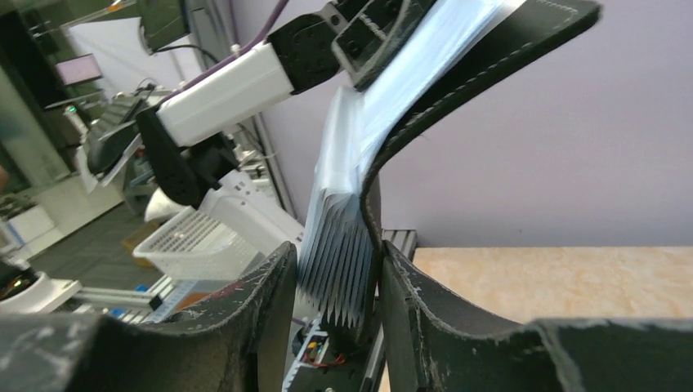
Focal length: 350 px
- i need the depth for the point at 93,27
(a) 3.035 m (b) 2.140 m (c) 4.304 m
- a
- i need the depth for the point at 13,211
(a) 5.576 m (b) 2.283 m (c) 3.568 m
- c
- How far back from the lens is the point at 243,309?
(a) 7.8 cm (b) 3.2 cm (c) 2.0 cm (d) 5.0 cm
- a
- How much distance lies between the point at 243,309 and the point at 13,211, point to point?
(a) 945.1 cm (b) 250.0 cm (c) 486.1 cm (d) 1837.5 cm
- c
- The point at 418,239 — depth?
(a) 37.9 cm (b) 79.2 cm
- b
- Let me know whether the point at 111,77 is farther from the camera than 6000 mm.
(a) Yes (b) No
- b
